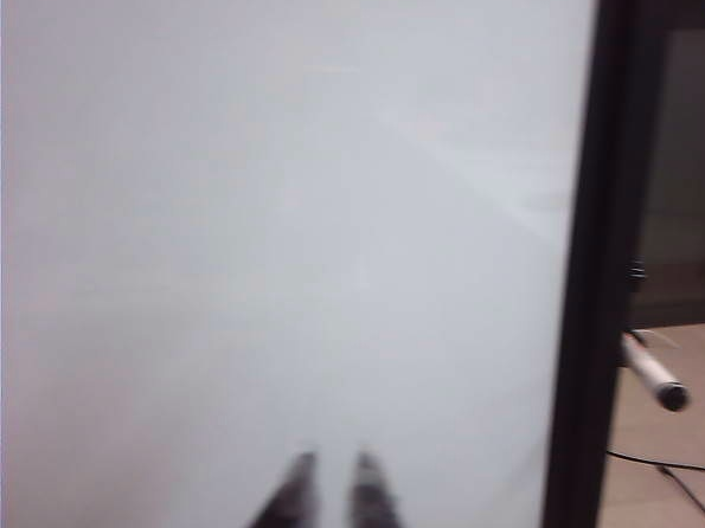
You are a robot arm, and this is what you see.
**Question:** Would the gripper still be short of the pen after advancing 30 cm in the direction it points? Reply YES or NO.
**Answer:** NO.

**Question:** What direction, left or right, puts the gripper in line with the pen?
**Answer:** Right.

